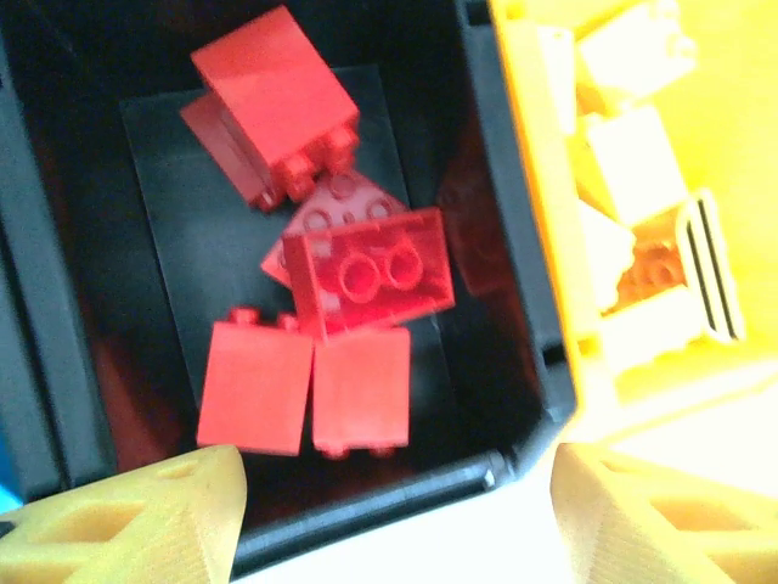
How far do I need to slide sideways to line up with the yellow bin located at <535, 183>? Should be 3.5cm right.
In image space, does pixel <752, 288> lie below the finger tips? No.
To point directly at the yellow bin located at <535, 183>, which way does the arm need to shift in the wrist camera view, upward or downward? Direction: up.
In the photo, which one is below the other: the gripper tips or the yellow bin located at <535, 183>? In the photo, the gripper tips are below the yellow bin located at <535, 183>.
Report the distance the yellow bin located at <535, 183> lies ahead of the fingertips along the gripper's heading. 5.4cm forward.
